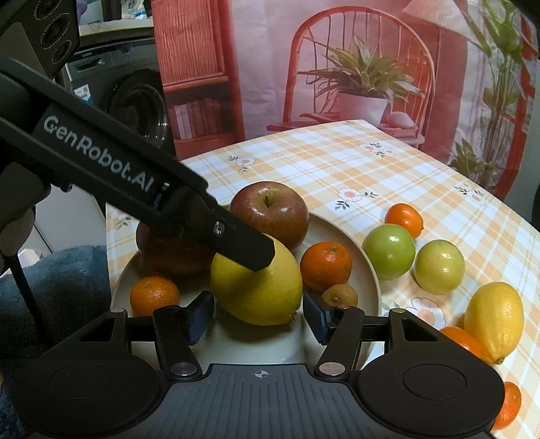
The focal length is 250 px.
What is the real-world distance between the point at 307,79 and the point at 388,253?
1.762 feet

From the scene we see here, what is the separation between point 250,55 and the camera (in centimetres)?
49.5

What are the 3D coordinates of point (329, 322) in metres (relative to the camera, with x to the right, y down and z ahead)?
(0.028, 0.034, 0.093)

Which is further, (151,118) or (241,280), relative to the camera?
(151,118)

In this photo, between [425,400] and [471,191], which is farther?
[471,191]

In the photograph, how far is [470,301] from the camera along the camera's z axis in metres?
0.138

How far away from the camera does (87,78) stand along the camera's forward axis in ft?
1.904

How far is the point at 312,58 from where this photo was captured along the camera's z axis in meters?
0.489

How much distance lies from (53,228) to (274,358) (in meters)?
0.931

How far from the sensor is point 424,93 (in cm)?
48.8

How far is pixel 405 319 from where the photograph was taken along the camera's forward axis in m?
0.078

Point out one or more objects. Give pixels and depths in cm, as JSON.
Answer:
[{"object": "big lemon", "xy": [257, 287], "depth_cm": 12.2}, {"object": "plate", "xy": [371, 274], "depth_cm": 16.6}]

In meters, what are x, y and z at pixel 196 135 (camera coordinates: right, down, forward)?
(-0.172, -0.277, 0.642)

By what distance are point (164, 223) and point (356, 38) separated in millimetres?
652

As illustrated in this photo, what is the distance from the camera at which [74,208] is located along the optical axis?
2.457 ft

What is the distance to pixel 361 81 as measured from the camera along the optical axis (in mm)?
507

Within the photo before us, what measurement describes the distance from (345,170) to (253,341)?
276 millimetres

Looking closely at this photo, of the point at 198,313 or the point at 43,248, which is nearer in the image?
the point at 198,313
